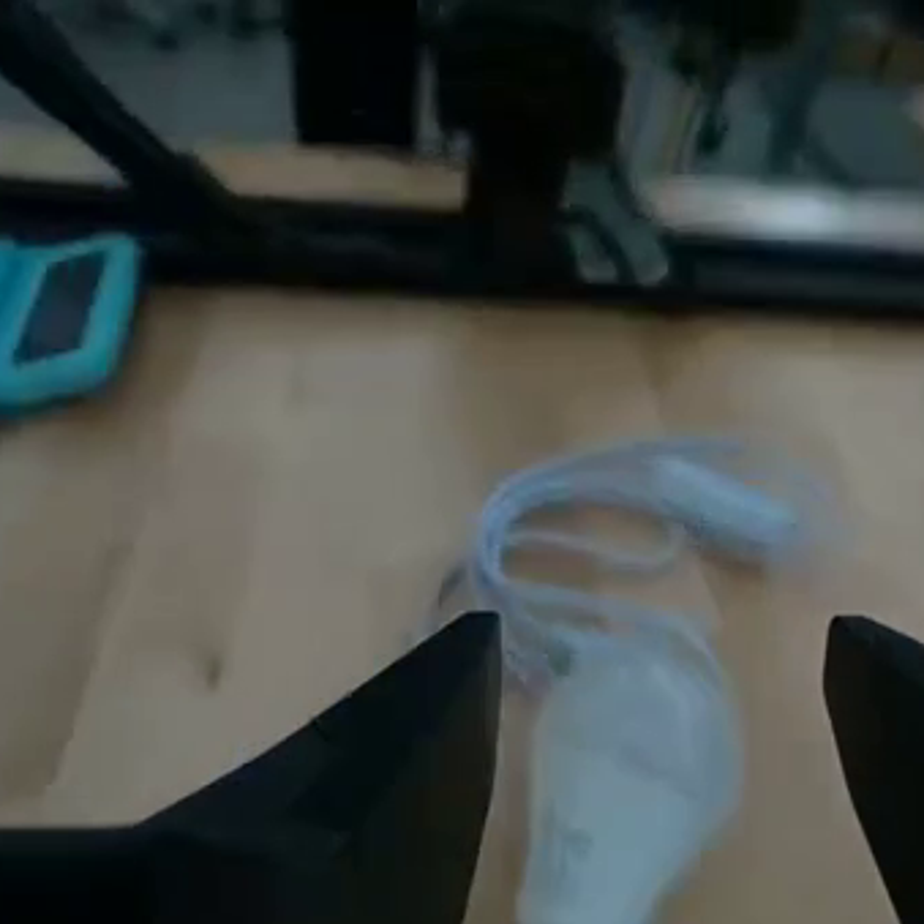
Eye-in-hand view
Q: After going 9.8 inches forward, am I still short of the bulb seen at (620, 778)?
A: No.
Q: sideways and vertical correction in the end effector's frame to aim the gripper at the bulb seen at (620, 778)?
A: Right: 0.1 inches; down: 4.8 inches.
